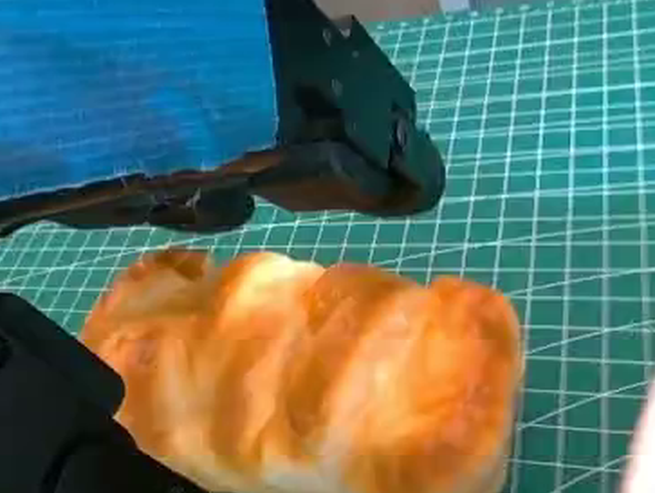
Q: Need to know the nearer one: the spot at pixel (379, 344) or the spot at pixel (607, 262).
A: The spot at pixel (379, 344)
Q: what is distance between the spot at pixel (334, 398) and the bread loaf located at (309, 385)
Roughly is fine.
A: Around 6 mm
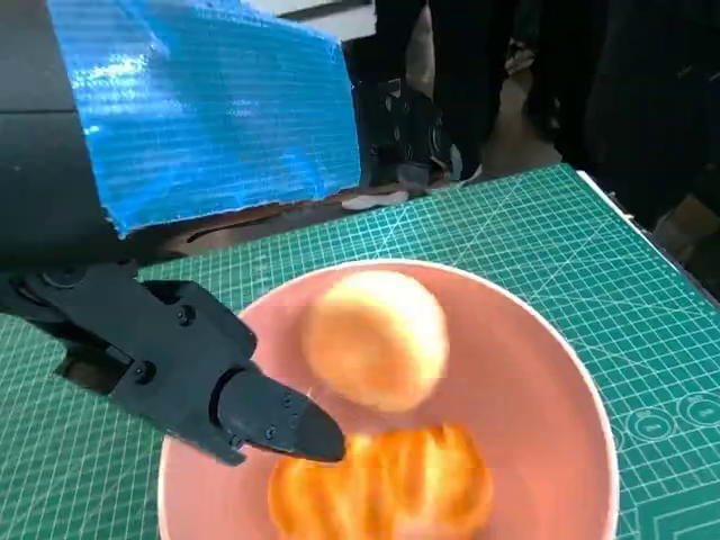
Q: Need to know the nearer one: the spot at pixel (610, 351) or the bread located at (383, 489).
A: The bread located at (383, 489)
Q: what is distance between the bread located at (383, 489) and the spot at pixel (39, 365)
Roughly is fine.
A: Around 322 mm
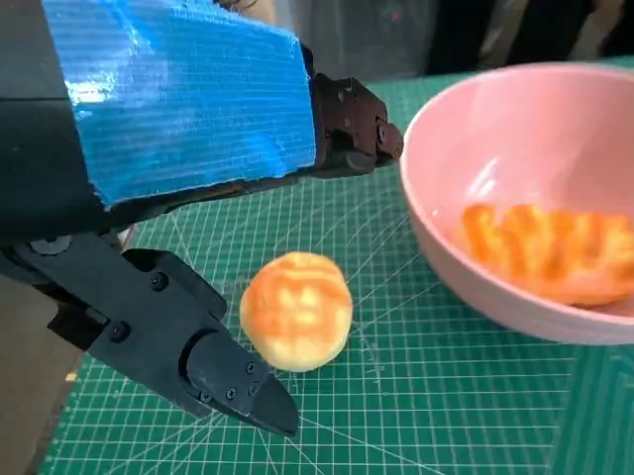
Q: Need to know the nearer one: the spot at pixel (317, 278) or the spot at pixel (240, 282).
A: The spot at pixel (317, 278)
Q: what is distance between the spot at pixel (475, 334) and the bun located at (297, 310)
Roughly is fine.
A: Around 120 mm
